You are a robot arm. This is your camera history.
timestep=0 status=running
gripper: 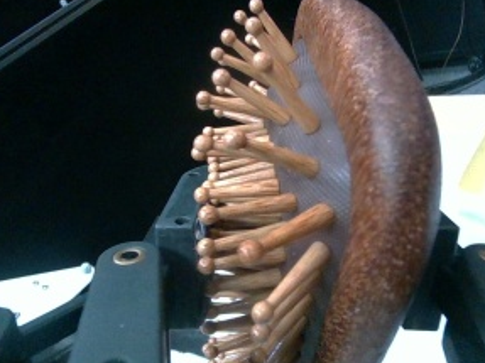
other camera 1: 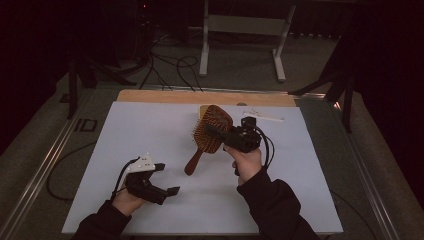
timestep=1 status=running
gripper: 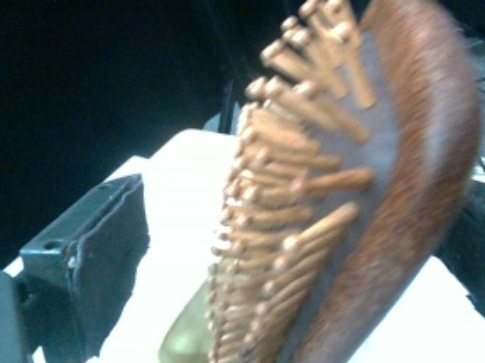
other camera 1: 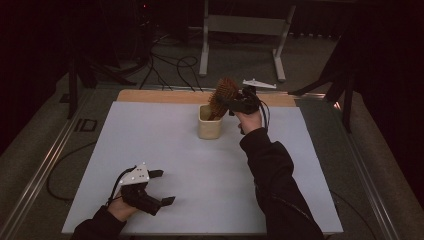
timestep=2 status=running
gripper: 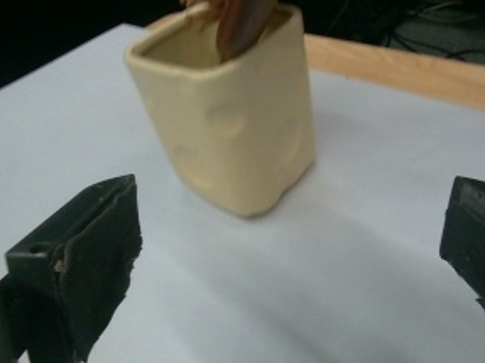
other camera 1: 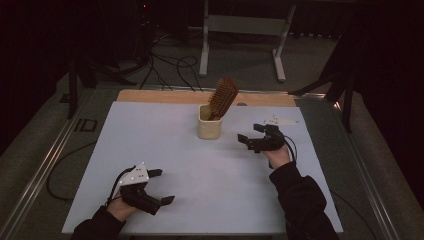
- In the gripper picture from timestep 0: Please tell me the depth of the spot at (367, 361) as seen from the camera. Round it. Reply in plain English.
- About 6 centimetres from the camera.
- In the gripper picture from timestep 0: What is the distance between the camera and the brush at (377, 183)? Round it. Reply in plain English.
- Depth: 6 centimetres.
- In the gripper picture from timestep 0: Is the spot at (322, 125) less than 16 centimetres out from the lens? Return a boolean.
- true
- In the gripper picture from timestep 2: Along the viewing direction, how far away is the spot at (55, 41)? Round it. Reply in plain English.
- Roughly 111 centimetres from the viewpoint.
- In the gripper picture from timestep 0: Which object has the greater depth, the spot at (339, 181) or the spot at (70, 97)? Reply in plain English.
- The spot at (70, 97) sits farther back.
